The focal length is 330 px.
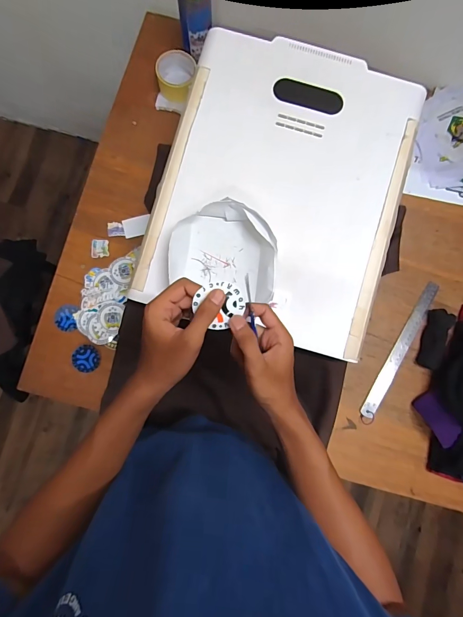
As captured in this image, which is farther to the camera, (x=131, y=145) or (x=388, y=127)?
(x=131, y=145)

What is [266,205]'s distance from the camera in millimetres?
557

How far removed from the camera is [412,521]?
56.53 inches

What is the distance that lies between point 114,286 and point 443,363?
2.301ft

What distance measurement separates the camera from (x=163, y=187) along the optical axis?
22.40 inches

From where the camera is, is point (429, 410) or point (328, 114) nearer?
point (328, 114)

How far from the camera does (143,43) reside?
76.8 cm

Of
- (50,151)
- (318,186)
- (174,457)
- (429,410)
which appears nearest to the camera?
(174,457)

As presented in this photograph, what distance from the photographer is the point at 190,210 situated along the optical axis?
1.826 ft

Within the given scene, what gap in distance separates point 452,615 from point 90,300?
1954 millimetres

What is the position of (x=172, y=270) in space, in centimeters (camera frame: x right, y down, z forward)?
(-9.5, -6.2, 54.3)

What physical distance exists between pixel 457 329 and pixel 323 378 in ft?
1.072

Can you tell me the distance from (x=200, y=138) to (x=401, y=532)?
5.438 feet

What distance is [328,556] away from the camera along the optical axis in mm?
322

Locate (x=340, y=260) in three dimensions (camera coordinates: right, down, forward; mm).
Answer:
(183, -81, 560)

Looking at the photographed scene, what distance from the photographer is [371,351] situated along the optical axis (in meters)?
0.719

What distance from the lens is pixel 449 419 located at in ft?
2.161

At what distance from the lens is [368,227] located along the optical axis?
560 mm

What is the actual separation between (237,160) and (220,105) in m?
0.100

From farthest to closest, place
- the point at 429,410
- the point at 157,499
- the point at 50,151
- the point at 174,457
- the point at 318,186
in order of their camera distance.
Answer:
the point at 50,151
the point at 429,410
the point at 318,186
the point at 174,457
the point at 157,499

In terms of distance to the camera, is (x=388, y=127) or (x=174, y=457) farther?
(x=388, y=127)

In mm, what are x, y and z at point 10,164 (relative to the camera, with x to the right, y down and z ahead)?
(-1050, -685, 1585)

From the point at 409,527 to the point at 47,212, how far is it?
215.0 cm
